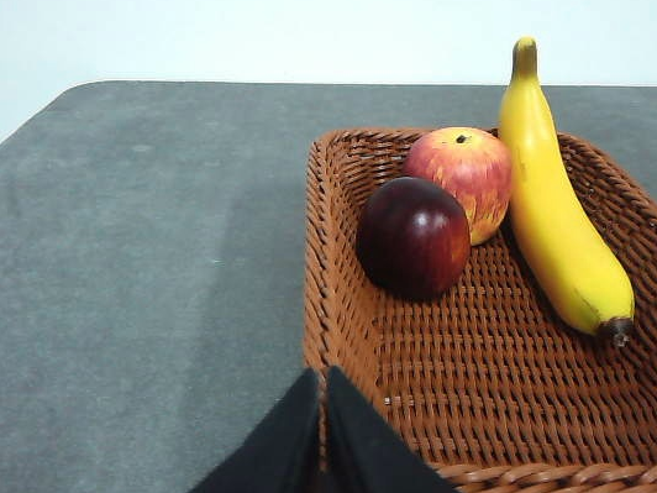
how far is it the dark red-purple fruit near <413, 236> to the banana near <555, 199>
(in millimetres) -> 104 millimetres
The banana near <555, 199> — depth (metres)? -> 0.342 metres
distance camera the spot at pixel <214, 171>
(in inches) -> 19.1 inches
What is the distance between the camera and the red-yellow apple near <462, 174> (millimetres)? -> 338 millimetres
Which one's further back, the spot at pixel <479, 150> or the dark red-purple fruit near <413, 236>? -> the spot at pixel <479, 150>
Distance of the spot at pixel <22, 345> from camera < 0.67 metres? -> yes
